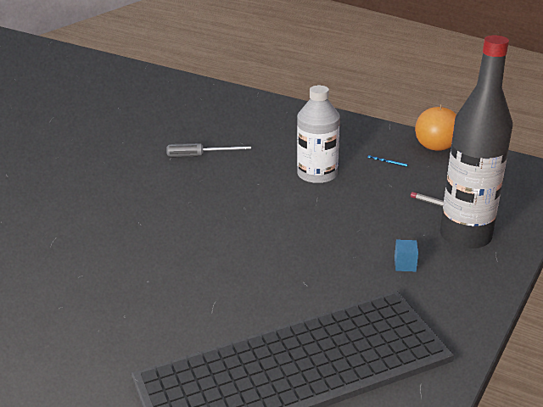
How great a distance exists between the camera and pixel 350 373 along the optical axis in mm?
859

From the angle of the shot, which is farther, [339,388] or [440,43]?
[440,43]

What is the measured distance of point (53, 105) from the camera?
58.67 inches

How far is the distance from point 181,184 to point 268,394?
49.2 centimetres

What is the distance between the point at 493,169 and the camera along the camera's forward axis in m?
1.007

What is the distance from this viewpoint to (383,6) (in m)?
3.924

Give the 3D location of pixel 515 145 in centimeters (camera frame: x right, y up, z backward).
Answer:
(89.7, 21.4, -275.4)

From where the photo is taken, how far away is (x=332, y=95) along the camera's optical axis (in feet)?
10.271

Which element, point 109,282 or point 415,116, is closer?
point 109,282

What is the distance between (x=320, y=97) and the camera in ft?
3.836

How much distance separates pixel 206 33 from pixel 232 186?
2660 mm

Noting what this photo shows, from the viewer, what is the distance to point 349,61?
11.235ft

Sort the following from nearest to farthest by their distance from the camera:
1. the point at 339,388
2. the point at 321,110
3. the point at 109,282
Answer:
the point at 339,388, the point at 109,282, the point at 321,110

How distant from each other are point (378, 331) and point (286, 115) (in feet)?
2.042

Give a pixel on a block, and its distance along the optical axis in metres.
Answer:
[405,255], 1.023 metres

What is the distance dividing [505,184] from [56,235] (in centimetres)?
71.5

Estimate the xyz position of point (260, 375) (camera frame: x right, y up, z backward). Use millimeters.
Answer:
(-12, -197, -859)

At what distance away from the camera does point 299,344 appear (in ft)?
2.963
